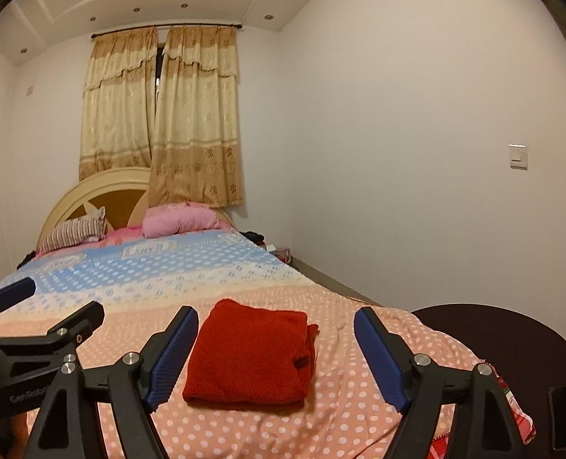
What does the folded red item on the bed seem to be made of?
It seems to be made of soft fabric.
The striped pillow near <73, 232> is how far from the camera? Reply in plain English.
The distance from the camera to the striped pillow near <73, 232> is 1.33 m.
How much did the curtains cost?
Can't tell from the photo
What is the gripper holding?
Nothing
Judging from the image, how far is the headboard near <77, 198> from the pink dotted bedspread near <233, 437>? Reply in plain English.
Between the headboard near <77, 198> and the pink dotted bedspread near <233, 437>, the distance is 2.22 m.
